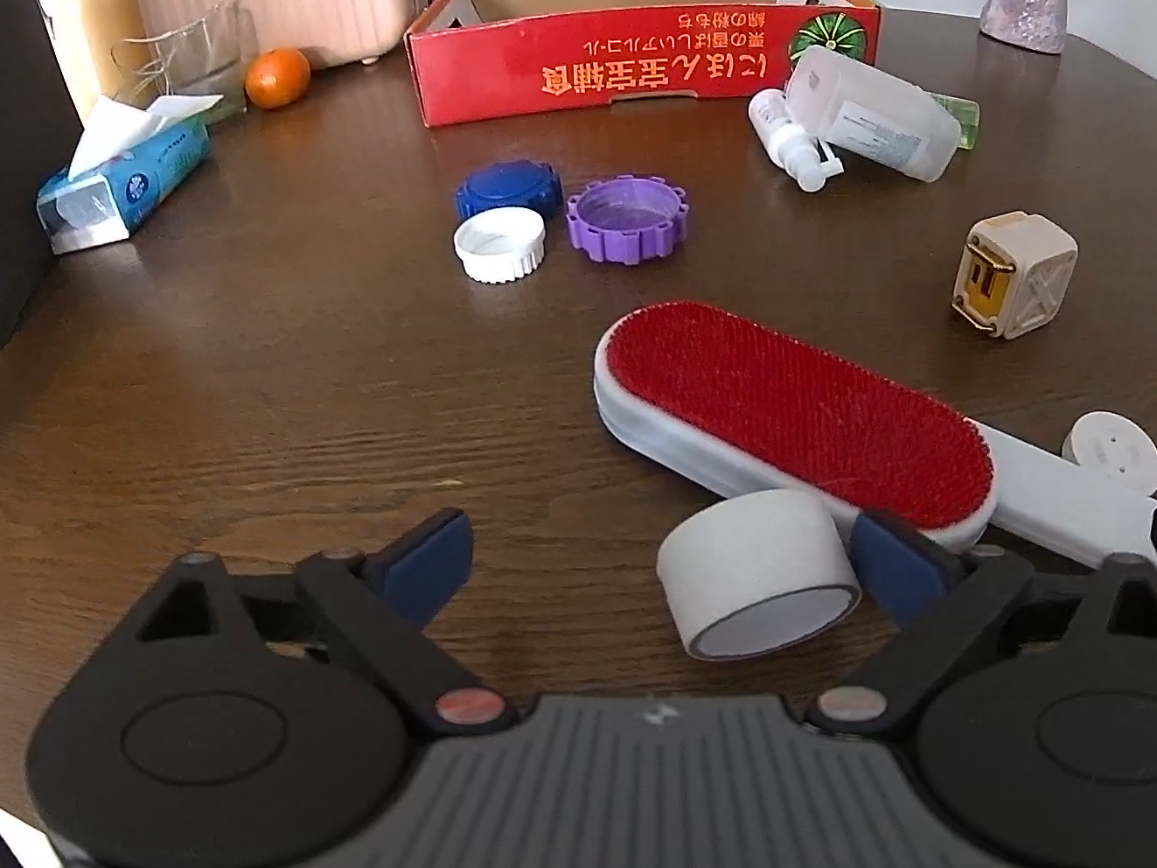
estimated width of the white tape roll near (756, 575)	42 mm
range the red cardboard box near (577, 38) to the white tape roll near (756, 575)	370 mm
